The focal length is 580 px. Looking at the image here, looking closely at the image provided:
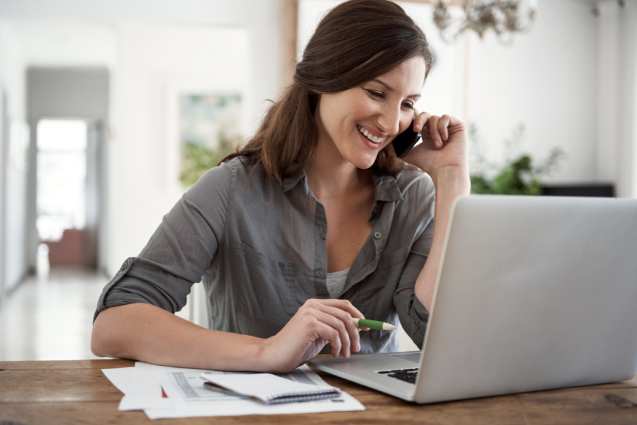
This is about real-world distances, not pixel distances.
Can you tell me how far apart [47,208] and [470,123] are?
282 inches

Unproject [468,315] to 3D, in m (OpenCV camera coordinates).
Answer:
(0.18, 0.12, 0.68)

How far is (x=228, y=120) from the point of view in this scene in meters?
5.99

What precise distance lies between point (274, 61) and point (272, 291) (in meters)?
3.35

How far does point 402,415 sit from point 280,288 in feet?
1.93

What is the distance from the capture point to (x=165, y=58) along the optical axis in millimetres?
5666

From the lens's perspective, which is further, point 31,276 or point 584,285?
point 31,276

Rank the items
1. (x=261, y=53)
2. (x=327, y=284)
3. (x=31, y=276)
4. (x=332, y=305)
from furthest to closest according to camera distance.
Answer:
1. (x=31, y=276)
2. (x=261, y=53)
3. (x=327, y=284)
4. (x=332, y=305)

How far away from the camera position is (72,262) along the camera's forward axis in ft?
31.3

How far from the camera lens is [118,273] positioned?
1030 millimetres

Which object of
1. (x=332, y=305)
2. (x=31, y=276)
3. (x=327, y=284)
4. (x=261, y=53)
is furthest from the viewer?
(x=31, y=276)

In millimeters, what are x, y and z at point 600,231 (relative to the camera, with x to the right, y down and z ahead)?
(357, 24, 728)

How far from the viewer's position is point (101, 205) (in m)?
9.19

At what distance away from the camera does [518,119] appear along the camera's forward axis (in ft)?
16.4

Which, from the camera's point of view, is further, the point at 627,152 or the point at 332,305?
the point at 627,152

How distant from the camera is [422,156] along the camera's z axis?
1.37 m

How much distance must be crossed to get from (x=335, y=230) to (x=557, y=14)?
15.2ft

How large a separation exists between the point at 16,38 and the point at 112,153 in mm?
1670

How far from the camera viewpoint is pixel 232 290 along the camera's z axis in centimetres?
126

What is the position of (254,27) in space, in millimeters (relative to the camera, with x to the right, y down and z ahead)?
(-479, -1387, 4316)

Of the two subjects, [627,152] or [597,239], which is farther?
[627,152]

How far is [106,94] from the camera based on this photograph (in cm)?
880

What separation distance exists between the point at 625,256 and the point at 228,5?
402cm
